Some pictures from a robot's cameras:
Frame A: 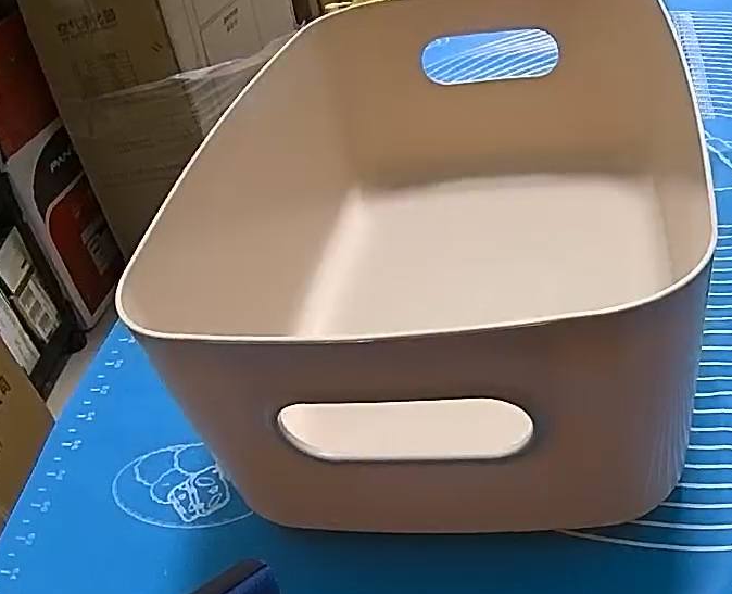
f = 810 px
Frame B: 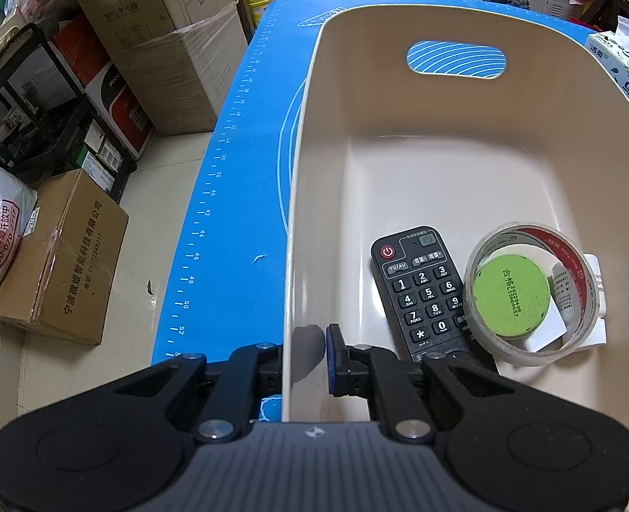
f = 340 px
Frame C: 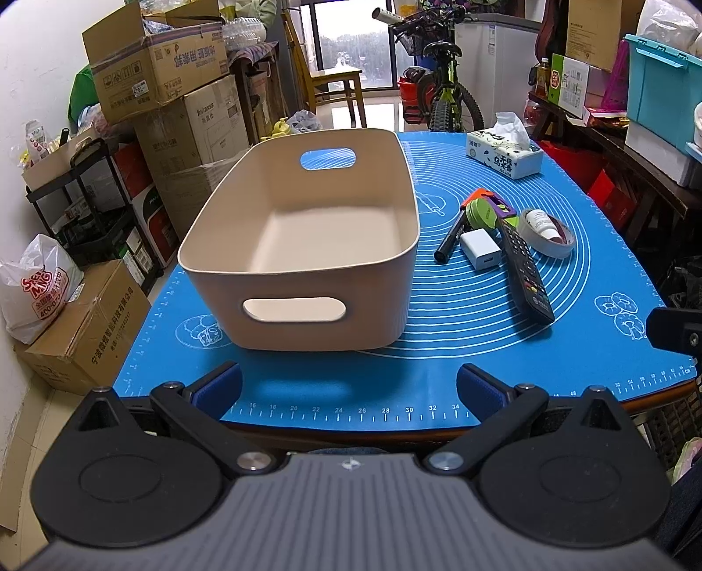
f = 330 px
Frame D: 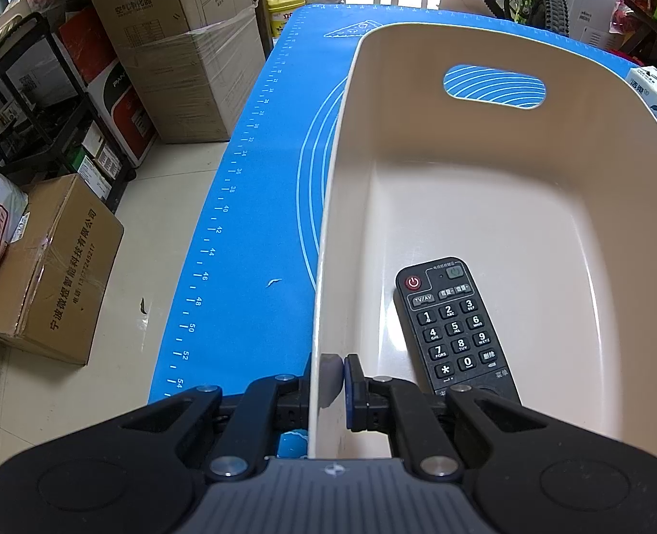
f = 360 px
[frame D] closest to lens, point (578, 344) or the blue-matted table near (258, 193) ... Point (578, 344)
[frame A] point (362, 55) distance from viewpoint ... 476 mm
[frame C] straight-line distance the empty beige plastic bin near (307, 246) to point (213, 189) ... 814 mm
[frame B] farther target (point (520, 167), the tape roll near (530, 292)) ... Point (520, 167)
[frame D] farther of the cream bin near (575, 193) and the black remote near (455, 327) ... The cream bin
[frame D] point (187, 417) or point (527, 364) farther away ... Point (527, 364)
